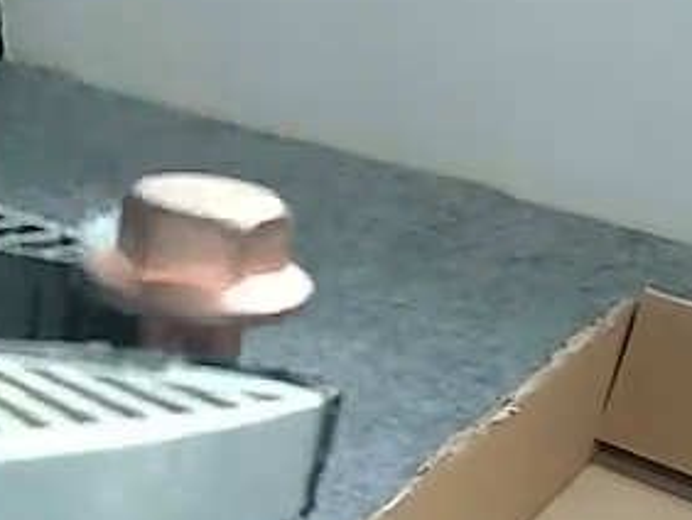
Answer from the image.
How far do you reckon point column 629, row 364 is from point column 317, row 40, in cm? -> 30.8 cm
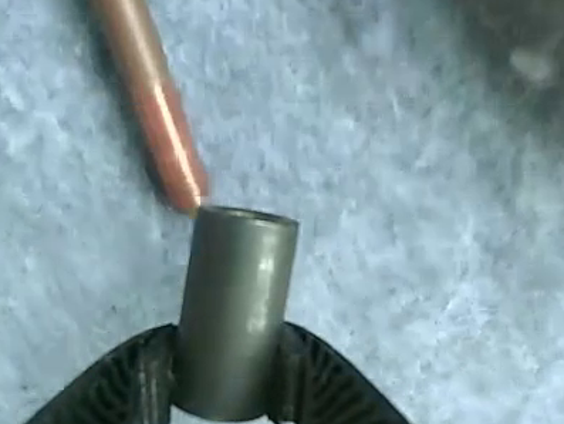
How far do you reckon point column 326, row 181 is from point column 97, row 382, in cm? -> 6.3 cm
